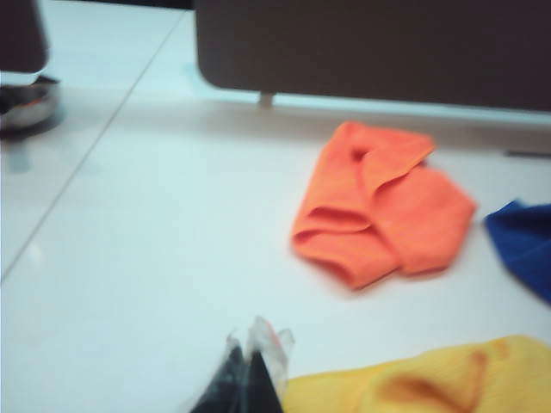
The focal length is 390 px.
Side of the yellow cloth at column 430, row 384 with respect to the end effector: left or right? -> The yellow cloth at column 430, row 384? right.
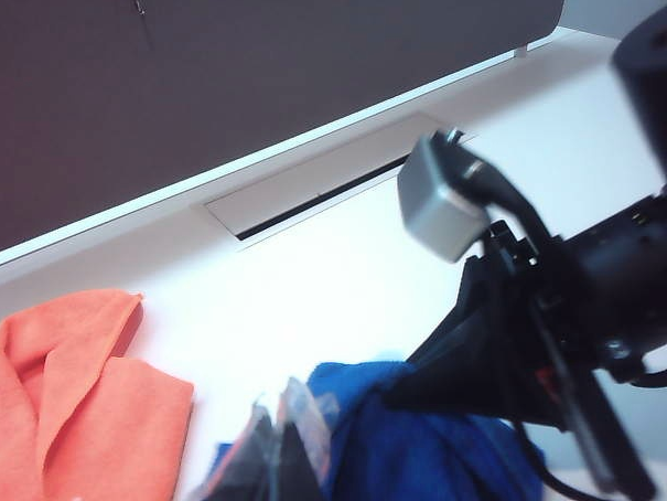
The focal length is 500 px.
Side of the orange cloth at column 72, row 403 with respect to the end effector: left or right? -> The orange cloth at column 72, row 403? left.
